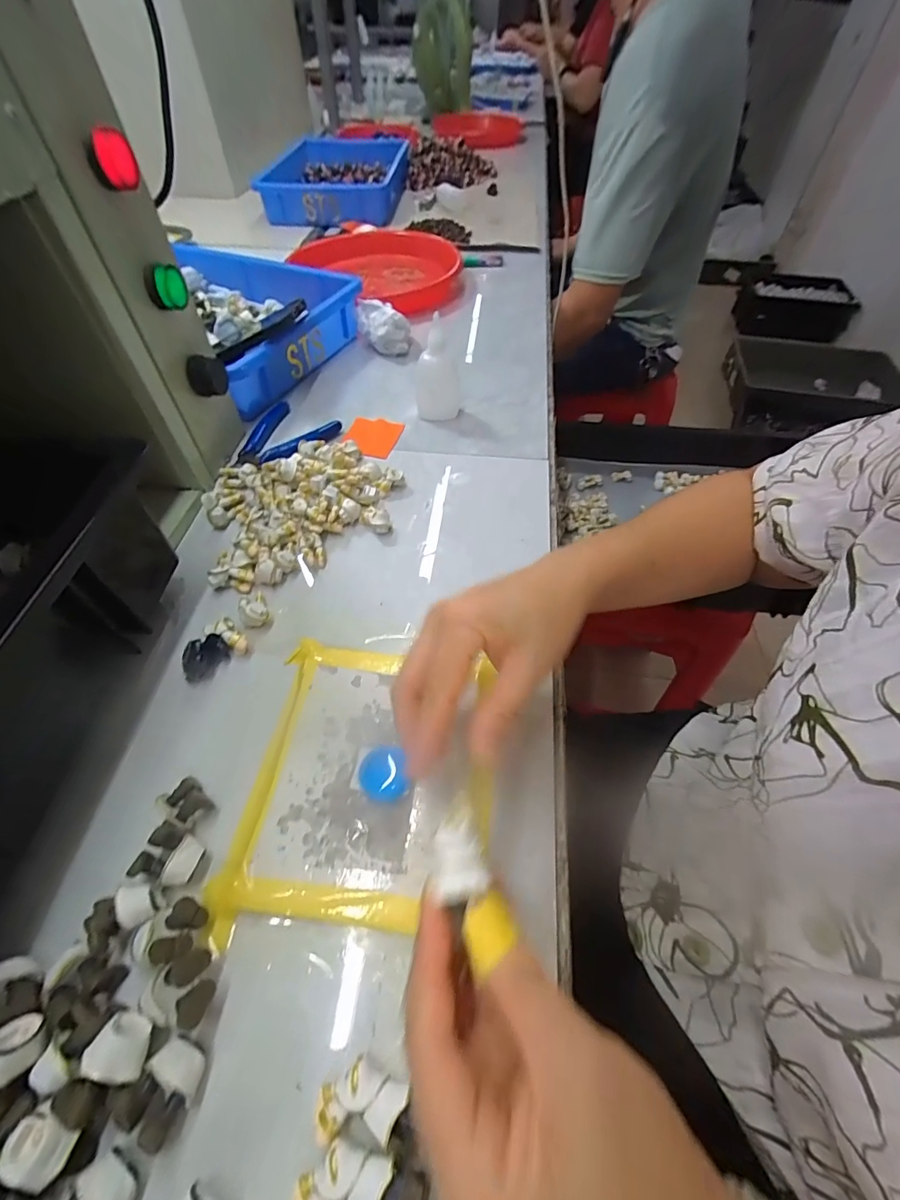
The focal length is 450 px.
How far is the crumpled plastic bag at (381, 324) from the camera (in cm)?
56.1
